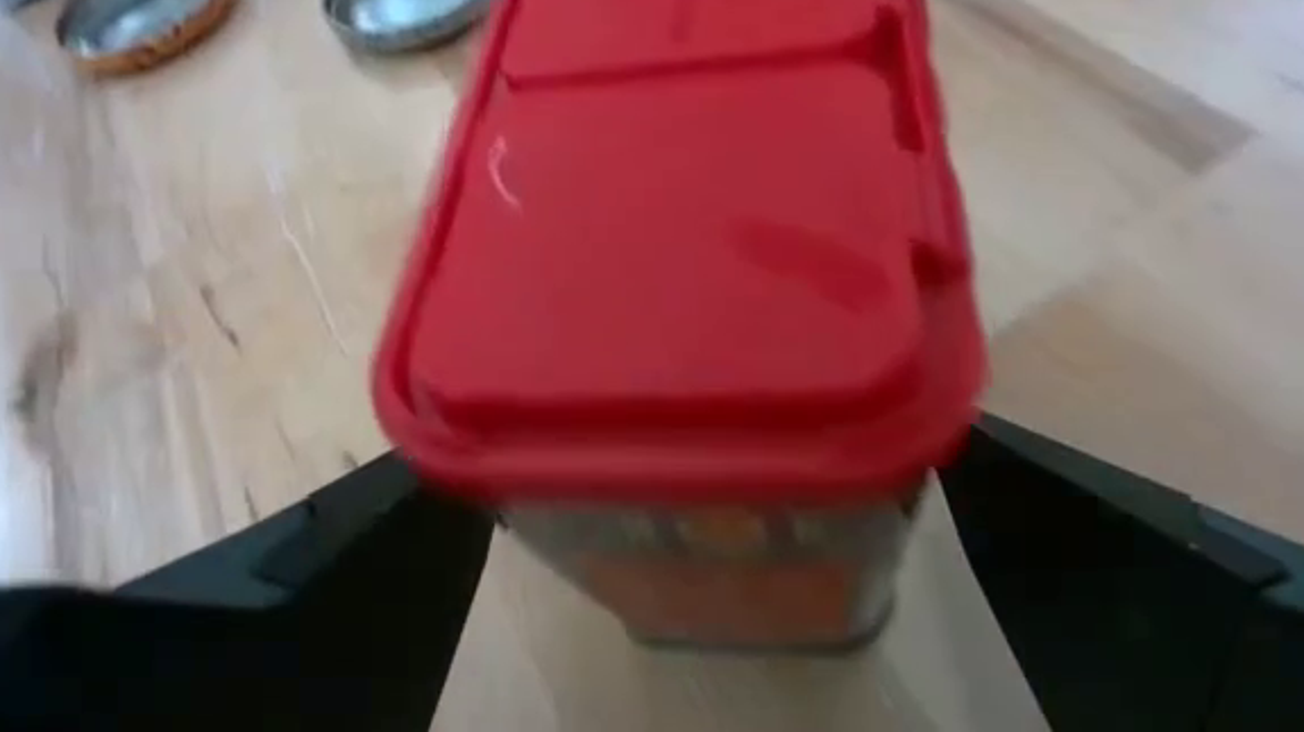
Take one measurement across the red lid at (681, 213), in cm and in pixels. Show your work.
Actual span: about 4.4 cm
Edge pixels: (432, 213), (958, 213)
Span in pixels = 958 - 432 = 526 px
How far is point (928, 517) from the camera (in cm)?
12.2
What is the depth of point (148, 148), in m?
0.228
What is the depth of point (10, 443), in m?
0.171
